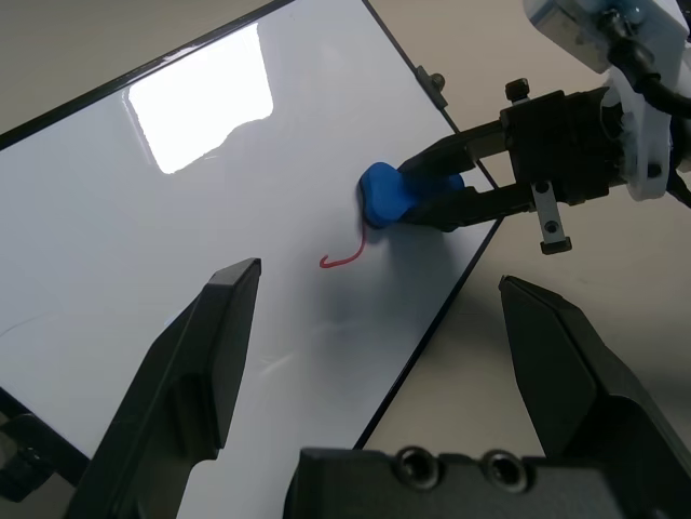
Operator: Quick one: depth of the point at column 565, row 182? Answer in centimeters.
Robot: Roughly 21.6 cm.
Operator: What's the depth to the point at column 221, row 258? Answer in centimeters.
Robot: Roughly 21.8 cm.
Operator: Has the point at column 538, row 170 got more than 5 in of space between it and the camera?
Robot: Yes.
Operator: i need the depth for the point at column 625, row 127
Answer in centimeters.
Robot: Roughly 19.0 cm.
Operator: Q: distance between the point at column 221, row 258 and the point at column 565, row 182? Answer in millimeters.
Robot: Roughly 179 mm.
